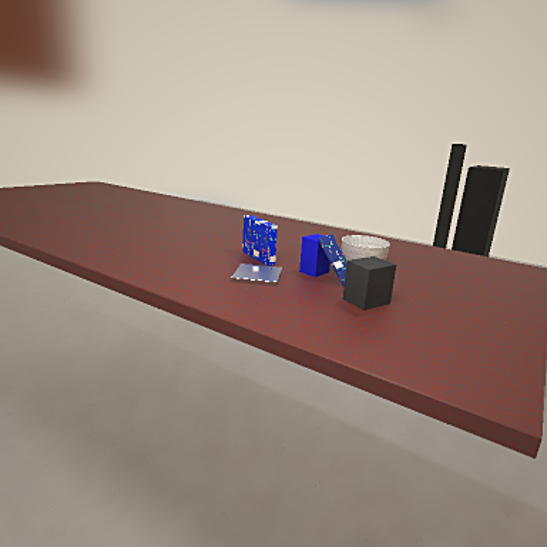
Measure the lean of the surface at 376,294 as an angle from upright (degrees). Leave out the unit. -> 0
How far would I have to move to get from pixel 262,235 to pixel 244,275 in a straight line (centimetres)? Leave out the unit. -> 13.6
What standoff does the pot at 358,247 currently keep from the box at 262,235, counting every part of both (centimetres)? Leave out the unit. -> 16.8
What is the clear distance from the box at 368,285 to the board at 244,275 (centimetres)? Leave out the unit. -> 13.4
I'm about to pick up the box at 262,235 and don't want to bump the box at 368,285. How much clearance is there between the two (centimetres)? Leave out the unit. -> 22.4
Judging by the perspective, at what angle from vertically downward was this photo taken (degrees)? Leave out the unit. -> 71
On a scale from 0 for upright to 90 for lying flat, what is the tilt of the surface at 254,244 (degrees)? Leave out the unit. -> 0
